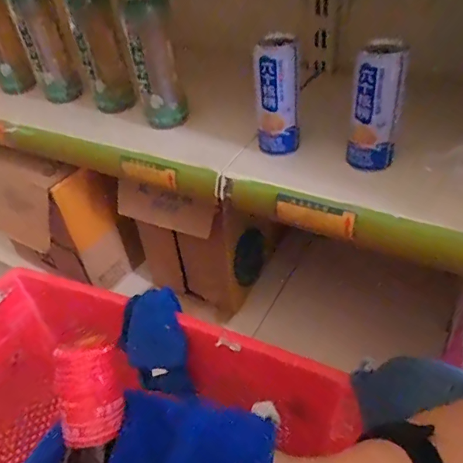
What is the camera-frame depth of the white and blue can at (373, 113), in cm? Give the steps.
Edge pixels: (384, 38), (367, 171)
Physical size parallel to the image plane ≈ 14.5 cm
Size in the image = √((384 − 367)² + (171 − 38)²) = 134 px
Focal length ≈ 440 px
Distance = focal length × physical size ÷ size in the image = 440 × 14.5 ÷ 134 = 47.6 cm
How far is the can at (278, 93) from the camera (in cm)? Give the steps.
Edge pixels: (275, 32), (276, 154)
Physical size parallel to the image plane ≈ 14.4 cm
Size in the image = √((276 − 275)² + (154 − 32)²) = 122 px
Distance = focal length × physical size ÷ size in the image = 440 × 14.4 ÷ 122 = 51.9 cm
